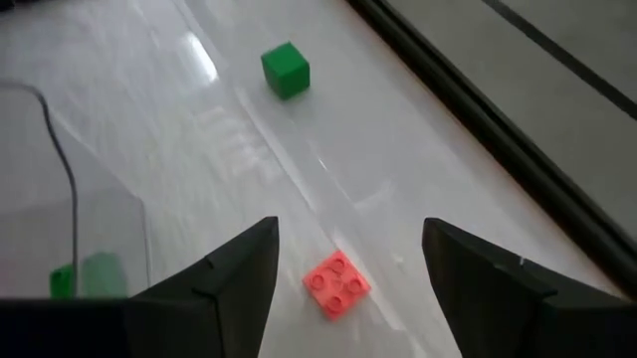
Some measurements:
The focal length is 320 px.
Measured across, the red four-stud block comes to 0.03m.
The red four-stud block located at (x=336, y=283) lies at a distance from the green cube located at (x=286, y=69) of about 0.17m.
